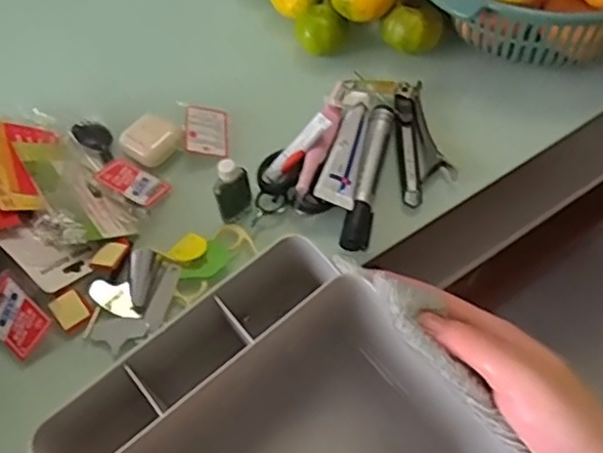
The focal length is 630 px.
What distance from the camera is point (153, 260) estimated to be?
1.447 ft

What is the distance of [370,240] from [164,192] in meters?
0.165

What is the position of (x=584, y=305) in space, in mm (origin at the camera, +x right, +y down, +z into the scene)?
(423, 119, 939)

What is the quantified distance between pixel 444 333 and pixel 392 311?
2.7 centimetres

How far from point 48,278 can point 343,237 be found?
0.672ft

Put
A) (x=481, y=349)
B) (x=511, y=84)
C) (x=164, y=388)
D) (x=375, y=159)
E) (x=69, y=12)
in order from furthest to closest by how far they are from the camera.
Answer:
(x=69, y=12), (x=511, y=84), (x=375, y=159), (x=164, y=388), (x=481, y=349)

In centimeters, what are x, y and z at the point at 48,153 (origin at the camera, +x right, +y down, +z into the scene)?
(-19.9, -5.8, 49.3)

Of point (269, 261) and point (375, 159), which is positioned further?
point (375, 159)

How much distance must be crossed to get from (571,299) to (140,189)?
0.718 meters

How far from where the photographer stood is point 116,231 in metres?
0.459

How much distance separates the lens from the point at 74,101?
2.546ft

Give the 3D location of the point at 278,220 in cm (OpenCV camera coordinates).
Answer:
(-1.7, -0.4, 47.1)

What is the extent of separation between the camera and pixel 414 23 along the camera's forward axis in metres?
0.533

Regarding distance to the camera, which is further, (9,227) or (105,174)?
(105,174)

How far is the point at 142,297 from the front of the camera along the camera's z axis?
43.4 centimetres

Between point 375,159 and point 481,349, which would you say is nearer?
point 481,349

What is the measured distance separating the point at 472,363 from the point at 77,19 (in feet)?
2.175

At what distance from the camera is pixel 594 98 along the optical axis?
541mm

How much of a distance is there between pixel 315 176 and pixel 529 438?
242 millimetres

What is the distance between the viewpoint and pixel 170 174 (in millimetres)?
504

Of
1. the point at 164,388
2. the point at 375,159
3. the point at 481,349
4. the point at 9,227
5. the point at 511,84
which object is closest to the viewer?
the point at 481,349

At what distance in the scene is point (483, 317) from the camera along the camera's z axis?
1.020 feet

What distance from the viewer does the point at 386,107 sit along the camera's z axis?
509mm
